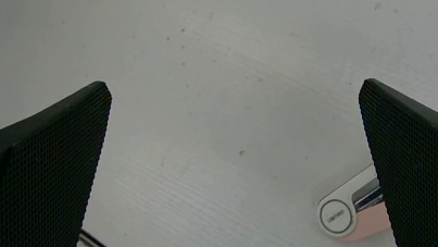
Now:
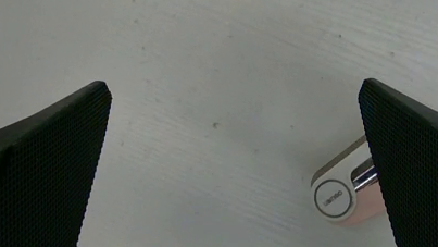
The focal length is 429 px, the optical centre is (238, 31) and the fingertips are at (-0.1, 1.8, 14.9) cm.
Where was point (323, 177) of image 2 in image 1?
[328, 198]
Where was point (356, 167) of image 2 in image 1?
[357, 189]
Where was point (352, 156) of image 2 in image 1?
[355, 180]
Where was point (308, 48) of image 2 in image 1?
[323, 92]
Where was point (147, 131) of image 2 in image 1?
[184, 154]
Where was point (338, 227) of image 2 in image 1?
[340, 244]
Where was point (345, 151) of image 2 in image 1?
[349, 178]
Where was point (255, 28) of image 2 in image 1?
[280, 74]
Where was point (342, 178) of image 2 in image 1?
[345, 199]
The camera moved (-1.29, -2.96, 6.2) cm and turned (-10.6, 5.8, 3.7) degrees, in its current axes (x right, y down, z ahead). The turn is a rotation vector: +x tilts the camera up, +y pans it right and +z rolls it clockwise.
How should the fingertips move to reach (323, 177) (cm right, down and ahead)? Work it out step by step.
Same point in image 1: (328, 198)
Lens distortion: small
With the camera's turn undone = (328, 198) rotated by (10.6, -5.8, -3.7) degrees = (287, 106)
Shift in y = 106 - 177 = -71 px
Pixels from centre = 106 - 31 = 75 px
Depth = (focal length × move down - pixels from centre × move ahead) / shift = (429 × (-2.96) - 75 × 6.2) / (-71) = (-1269.84 - 465) / (-71) = -1734.84 / (-71) = 24.4 cm
Right of the camera = (x - centre x) × depth / focal length = (323 - 238) × 24.4 / 429 = 4.8 cm
Down from the camera = (y - centre y) × depth / focal length = (177 - 31) × 24.4 / 429 = 8.3 cm
From the fingertips = (right, down, depth) - fingertips = (4.8, 8.3, 24.4) - (-0.1, 1.8, 14.9) = (4.9, 6.5, 9.5) cm
Between the fingers? no
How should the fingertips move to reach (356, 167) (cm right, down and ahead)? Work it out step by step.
Same point in image 1: (357, 189)
Lens distortion: small
With the camera's turn undone = (357, 189) rotated by (10.6, -5.8, -3.7) degrees = (314, 95)
Shift in y = 95 - 167 = -72 px
Pixels from centre = 95 - 31 = 64 px
Depth = (focal length × move down - pixels from centre × move ahead) / shift = (429 × (-2.96) - 64 × 6.2) / (-72) = (-1269.84 - 396.8) / (-72) = -1666.64 / (-72) = 23.1 cm
Right of the camera = (x - centre x) × depth / focal length = (356 - 238) × 23.1 / 429 = 6.4 cm
Down from the camera = (y - centre y) × depth / focal length = (167 - 31) × 23.1 / 429 = 7.3 cm
From the fingertips = (right, down, depth) - fingertips = (6.4, 7.3, 23.1) - (-0.1, 1.8, 14.9) = (6.5, 5.5, 8.2) cm
Between the fingers? no
